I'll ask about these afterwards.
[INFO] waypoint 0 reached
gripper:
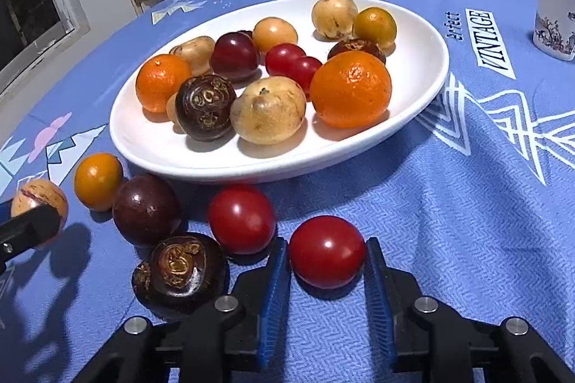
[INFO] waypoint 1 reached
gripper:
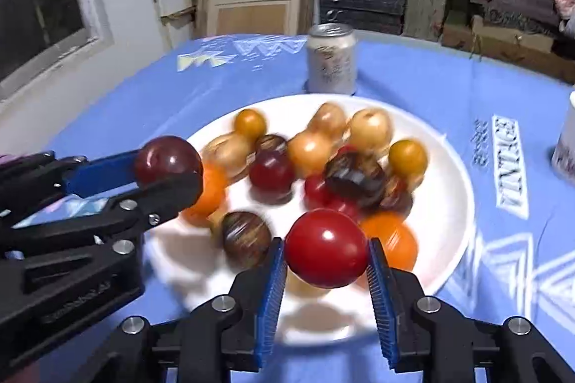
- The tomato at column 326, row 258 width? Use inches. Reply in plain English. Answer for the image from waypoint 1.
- My estimate is 1.3 inches.
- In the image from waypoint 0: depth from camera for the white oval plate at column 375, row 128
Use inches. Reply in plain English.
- 5.3 inches from the camera.
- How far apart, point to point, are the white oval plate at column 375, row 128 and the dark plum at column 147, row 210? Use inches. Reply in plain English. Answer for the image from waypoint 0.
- About 4.5 inches, straight-line.
